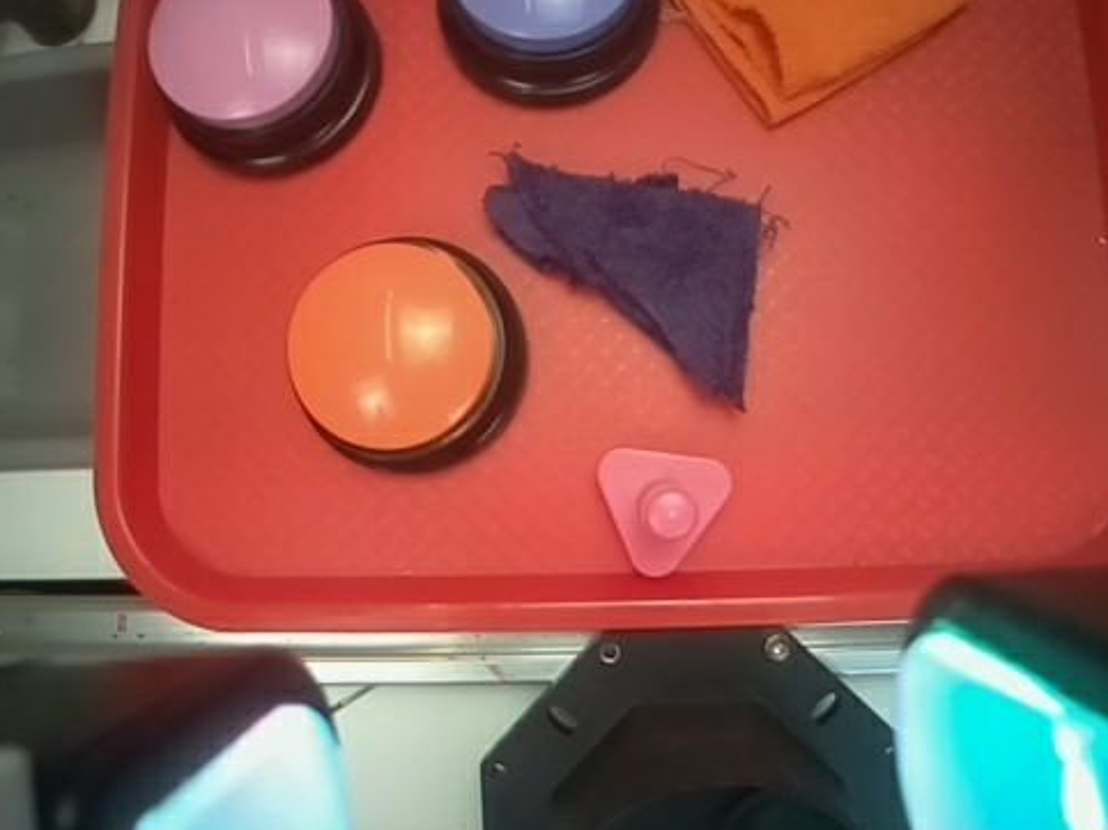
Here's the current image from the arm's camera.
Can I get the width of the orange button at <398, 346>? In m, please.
Around 0.08 m across.
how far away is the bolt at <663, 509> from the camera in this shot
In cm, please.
About 27 cm from the camera.
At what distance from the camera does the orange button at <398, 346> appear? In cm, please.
Approximately 25 cm.
